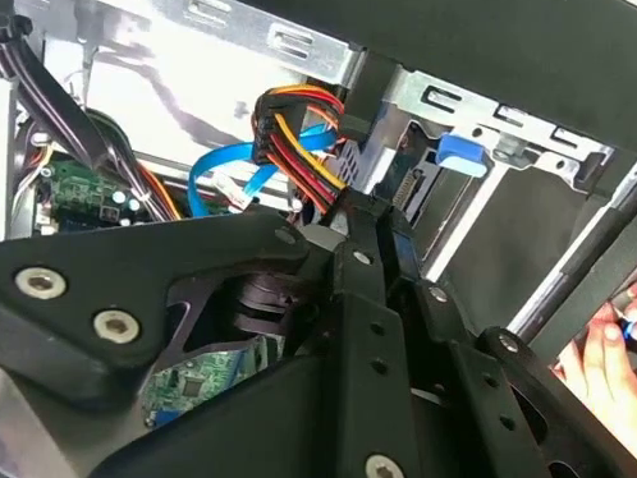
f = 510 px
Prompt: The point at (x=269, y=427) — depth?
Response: The camera is 73 millimeters from the point at (x=269, y=427).

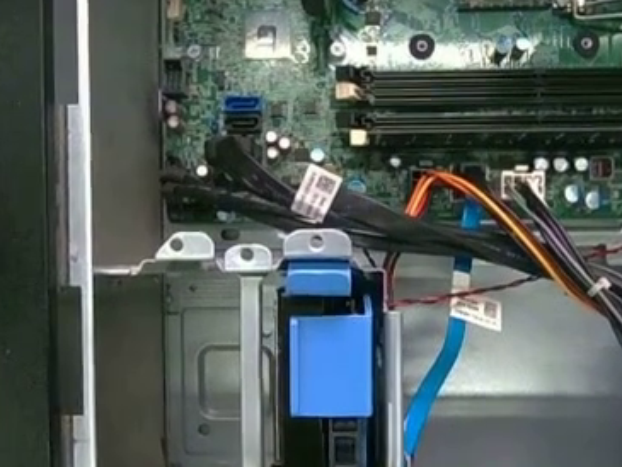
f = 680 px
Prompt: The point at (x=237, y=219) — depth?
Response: The camera is 318 millimeters from the point at (x=237, y=219).

